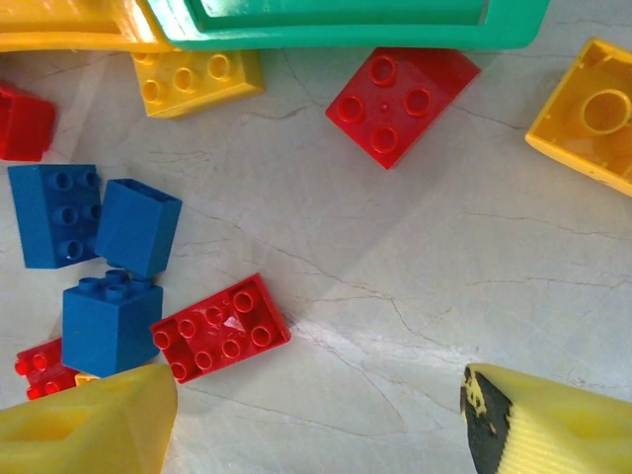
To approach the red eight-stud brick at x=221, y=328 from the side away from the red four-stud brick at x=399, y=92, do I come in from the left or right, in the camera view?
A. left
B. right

A

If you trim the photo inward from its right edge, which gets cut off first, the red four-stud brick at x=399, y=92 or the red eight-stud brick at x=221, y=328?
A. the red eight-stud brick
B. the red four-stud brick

B

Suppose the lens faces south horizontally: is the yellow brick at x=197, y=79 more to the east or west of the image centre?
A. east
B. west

A

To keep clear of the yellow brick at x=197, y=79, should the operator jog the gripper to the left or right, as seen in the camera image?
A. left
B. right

B

